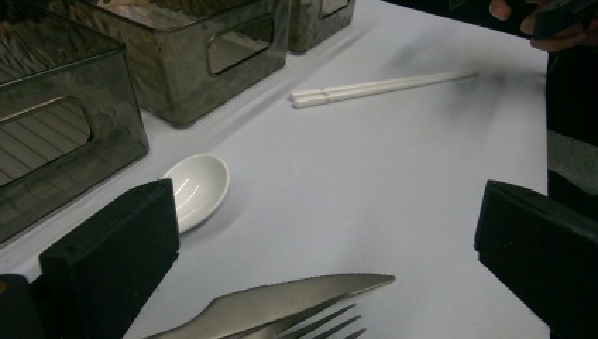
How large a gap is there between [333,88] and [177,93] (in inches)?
5.79

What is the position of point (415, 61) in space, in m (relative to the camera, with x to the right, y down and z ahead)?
(0.143, -0.133, 0.375)

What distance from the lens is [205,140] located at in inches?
9.28

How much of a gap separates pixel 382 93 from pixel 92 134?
255mm

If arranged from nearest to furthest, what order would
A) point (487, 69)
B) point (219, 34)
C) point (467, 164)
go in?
1. point (219, 34)
2. point (467, 164)
3. point (487, 69)

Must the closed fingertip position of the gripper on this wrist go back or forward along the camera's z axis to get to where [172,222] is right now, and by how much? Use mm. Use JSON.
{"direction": "back", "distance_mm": 34}

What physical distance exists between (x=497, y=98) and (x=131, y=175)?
0.36 meters

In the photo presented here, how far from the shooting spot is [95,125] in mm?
173

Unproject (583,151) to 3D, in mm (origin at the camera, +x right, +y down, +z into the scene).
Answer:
(1129, -71, 1208)

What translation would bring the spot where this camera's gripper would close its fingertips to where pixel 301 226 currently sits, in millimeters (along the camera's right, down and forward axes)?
(-8, 28, 77)

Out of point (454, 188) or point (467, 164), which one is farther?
point (467, 164)

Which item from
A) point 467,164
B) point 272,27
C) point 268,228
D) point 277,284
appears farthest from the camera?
point 272,27

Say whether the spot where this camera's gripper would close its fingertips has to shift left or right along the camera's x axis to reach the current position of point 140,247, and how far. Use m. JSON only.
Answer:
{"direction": "left", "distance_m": 0.045}

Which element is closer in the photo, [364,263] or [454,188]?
[364,263]

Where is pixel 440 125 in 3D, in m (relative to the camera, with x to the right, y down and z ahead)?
(0.132, -0.042, 0.285)

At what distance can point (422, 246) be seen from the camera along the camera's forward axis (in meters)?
0.19

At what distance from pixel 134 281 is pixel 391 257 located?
0.15m

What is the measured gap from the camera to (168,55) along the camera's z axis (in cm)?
19.9

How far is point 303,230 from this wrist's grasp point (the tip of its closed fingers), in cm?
8.1

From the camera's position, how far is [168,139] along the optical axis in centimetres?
23.2

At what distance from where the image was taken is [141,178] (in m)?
0.20

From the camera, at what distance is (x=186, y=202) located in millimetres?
188

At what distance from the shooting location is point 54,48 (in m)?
0.21

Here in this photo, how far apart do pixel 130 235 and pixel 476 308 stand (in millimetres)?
177

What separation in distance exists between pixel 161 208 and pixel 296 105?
0.22 metres

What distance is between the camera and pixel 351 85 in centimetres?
30.7

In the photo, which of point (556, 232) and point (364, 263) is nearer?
point (556, 232)
